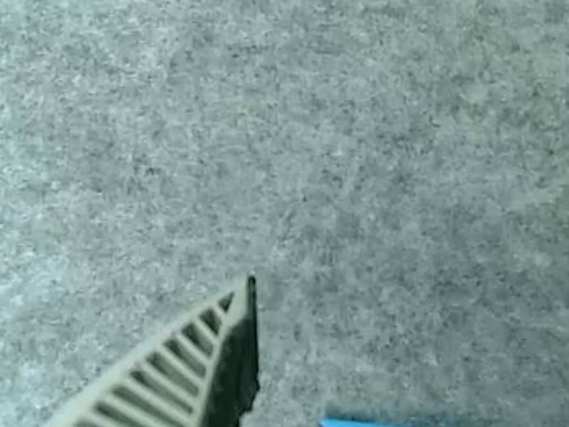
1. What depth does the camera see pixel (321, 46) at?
18.9cm.
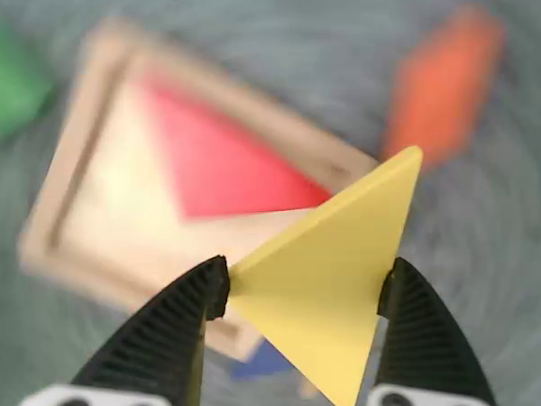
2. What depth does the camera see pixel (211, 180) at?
18.5cm.
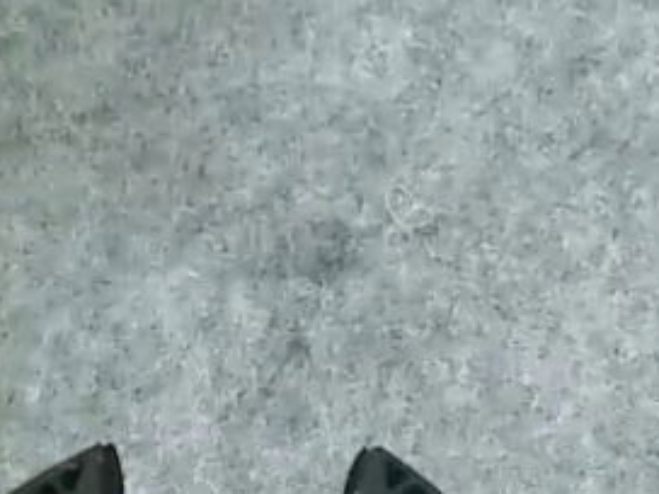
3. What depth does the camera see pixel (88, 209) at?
19.8cm.
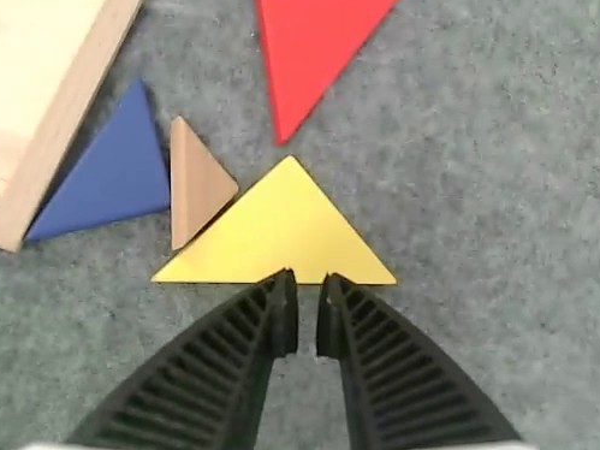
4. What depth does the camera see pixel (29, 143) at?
18.5cm.
